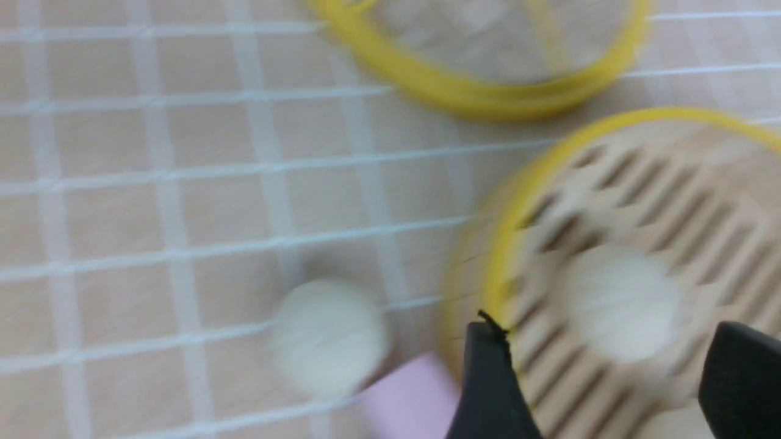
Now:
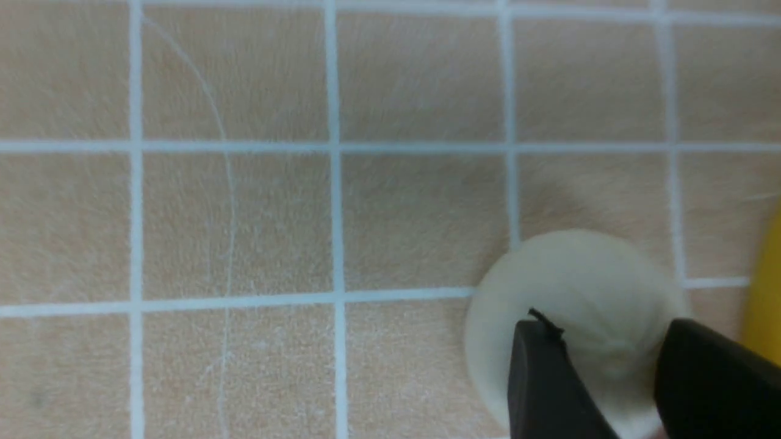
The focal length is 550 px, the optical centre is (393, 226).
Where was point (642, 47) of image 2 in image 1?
[362, 174]
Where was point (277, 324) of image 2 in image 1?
[150, 360]
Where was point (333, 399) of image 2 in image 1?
[188, 400]
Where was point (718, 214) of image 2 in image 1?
[418, 263]
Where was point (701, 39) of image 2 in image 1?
[397, 165]
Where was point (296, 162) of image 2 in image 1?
[157, 264]
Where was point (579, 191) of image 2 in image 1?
[332, 259]
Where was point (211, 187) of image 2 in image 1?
[106, 285]
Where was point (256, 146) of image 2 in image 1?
[132, 258]
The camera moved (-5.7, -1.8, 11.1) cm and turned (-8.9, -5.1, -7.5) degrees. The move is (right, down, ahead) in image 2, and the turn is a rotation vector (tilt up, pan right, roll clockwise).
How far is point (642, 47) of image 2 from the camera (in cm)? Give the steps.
Same point in image 1: (362, 174)
Lens distortion: small
Without the rotation = (362, 174) rotated by (8.9, 5.1, 7.5) degrees = (424, 86)
Shift in x = 424 - 642 = -218 px
Pixels from centre = 424 - 393 = 31 px
Depth = (focal length · move right - pixels from centre · move ahead) / shift = (550 · (-5.7) - 31 · 11.1) / (-218) = (-3135 - 344.1) / (-218) = -3479.1 / (-218) = 16.0 cm
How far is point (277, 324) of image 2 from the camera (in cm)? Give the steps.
Same point in image 1: (150, 360)
Lens distortion: small
Without the rotation = (150, 360) rotated by (8.9, 5.1, 7.5) degrees = (202, 242)
Shift in y = 242 - 324 = -82 px
Pixels from centre = 242 - 226 = 16 px
Depth = (focal length · move down - pixels from centre · move ahead) / shift = (550 · (-1.8) - 16 · 11.1) / (-82) = (-990 - 177.6) / (-82) = -1167.6 / (-82) = 14.2 cm
